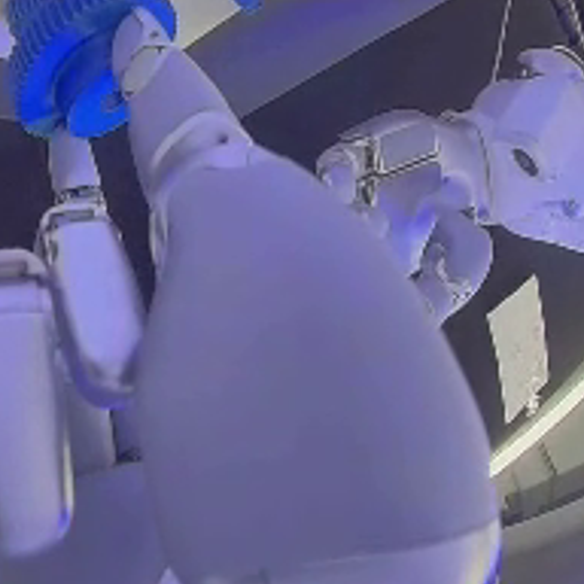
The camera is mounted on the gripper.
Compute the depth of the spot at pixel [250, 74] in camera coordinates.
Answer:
45.7cm
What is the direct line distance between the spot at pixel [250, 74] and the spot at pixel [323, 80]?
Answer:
26.2cm
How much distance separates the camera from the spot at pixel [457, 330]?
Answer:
109.7cm
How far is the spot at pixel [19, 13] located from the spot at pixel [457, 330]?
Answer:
113.6cm
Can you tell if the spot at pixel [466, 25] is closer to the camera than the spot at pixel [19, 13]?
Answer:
No
